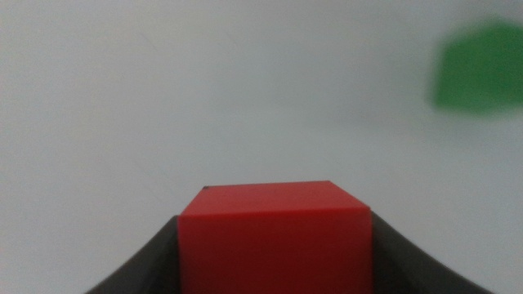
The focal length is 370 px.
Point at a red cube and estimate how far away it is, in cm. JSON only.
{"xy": [274, 238], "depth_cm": 10.2}
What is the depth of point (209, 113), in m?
0.249
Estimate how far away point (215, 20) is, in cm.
25.1
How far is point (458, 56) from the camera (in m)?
0.253
